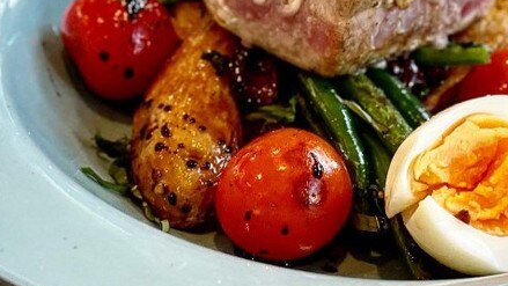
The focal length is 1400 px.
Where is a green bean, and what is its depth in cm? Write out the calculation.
Location: (345, 146)
Endpoints: (315, 74), (380, 229)
Apparent size = sqrt((380 - 315)^2 + (229 - 74)^2) = 168 px
Real size: about 4.4 cm
Distance from the camera = focal length * real size / apparent size = 1400 * 4.4 / 168 = 36.7 cm
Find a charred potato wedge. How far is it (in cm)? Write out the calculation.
Location: (186, 129)
Endpoints: (170, 224), (210, 20)
Apparent size = sqrt((210 - 170)^2 + (224 - 20)^2) = 208 px
Real size: about 5.3 cm
Distance from the camera = focal length * real size / apparent size = 1400 * 5.3 / 208 = 35.7 cm
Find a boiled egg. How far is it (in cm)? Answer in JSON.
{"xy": [487, 185], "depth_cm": 34.1}
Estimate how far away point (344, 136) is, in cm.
36.6
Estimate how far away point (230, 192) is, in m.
0.339
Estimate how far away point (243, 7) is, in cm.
38.2
